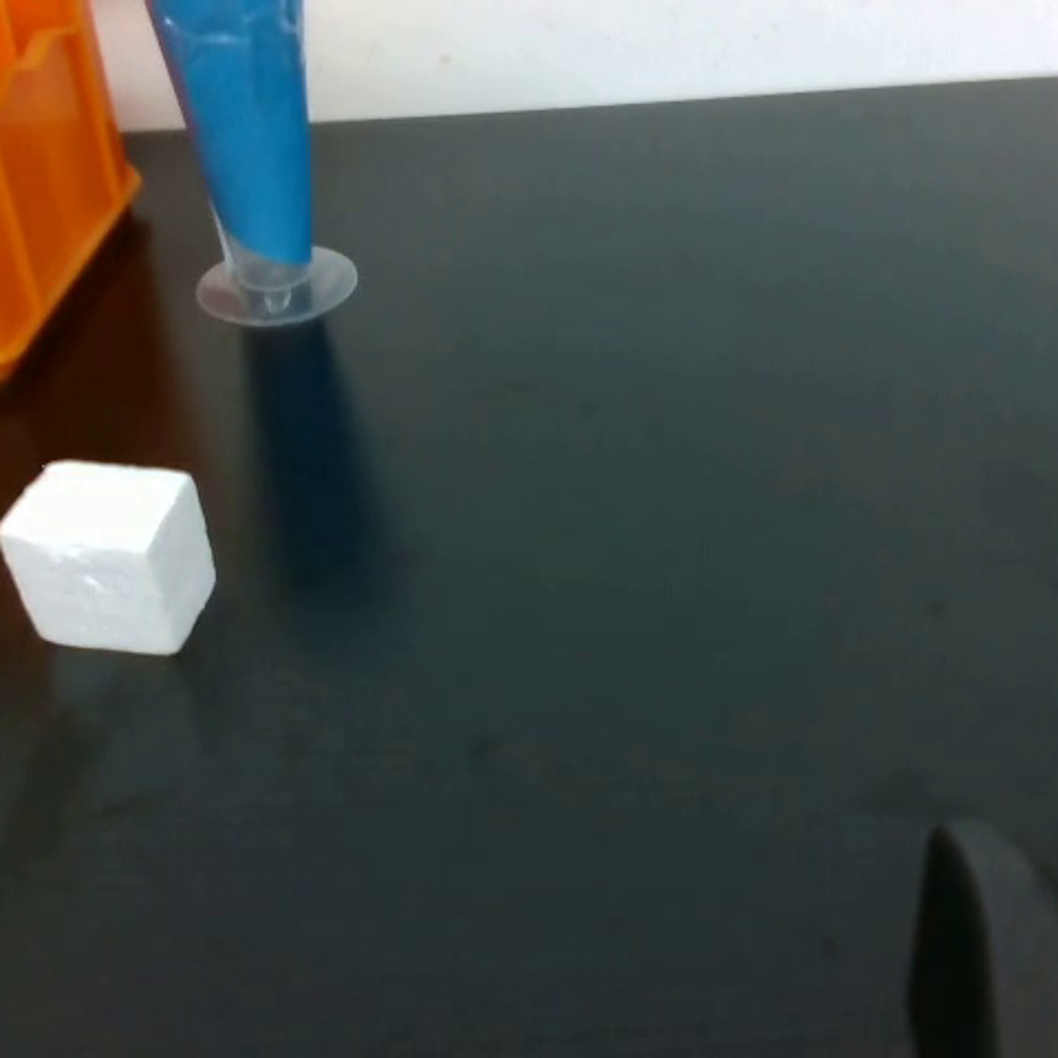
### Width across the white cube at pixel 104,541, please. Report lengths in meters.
0.047 meters

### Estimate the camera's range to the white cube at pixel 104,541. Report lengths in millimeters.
284 millimeters

